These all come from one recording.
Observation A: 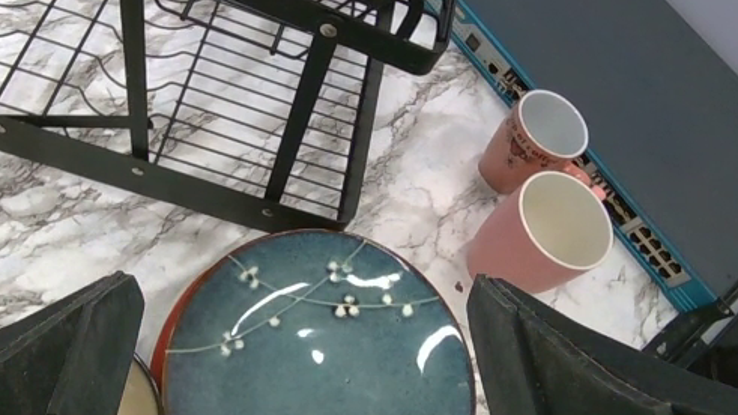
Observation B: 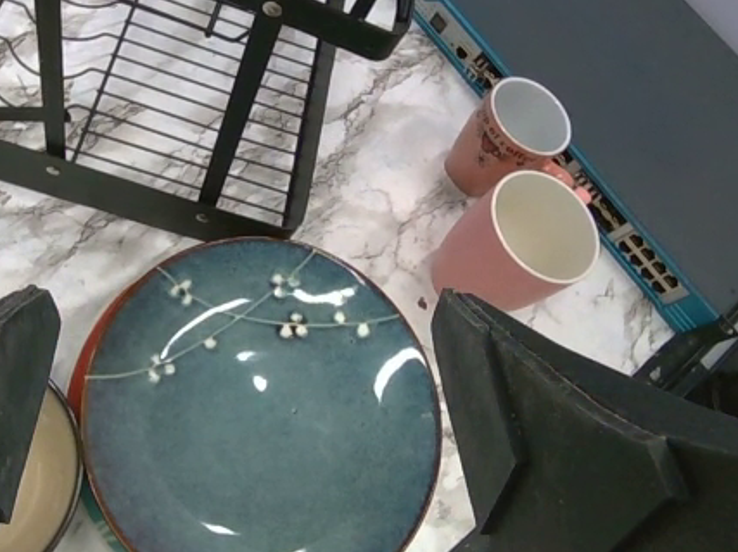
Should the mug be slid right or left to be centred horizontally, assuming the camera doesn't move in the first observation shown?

Left

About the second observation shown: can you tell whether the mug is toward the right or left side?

Right

